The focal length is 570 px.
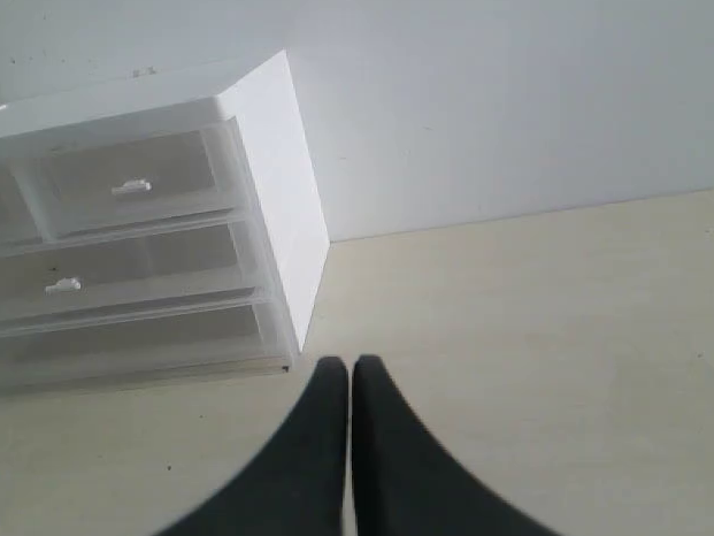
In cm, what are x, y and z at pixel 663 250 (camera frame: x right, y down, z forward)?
(29.3, -1.7, 54.8)

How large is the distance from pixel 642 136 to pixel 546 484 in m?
0.430

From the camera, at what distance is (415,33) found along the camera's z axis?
1.904 feet

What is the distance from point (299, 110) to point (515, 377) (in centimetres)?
37.5

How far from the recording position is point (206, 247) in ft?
1.521

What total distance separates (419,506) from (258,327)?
0.434 metres

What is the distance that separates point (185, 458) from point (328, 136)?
0.374 meters

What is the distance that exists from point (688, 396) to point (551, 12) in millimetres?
384

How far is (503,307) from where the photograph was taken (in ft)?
1.684

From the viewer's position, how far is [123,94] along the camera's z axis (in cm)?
50.7

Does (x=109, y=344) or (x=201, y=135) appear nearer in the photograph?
(x=201, y=135)

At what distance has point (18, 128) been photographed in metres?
0.442

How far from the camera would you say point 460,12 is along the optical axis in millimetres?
566

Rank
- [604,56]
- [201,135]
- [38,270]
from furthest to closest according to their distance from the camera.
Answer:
[604,56] > [38,270] > [201,135]

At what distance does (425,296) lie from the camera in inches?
21.94

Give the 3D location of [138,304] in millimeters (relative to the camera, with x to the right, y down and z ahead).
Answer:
(-188, 31, 491)

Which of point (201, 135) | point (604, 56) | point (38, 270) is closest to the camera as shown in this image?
point (201, 135)

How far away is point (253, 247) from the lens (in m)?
0.460

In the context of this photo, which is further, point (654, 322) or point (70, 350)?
point (70, 350)

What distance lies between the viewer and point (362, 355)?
19.09 inches

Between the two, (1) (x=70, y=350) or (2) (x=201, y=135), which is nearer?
(2) (x=201, y=135)

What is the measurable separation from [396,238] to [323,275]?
10.8cm

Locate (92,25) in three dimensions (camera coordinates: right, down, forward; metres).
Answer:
(-0.287, -0.263, 0.609)
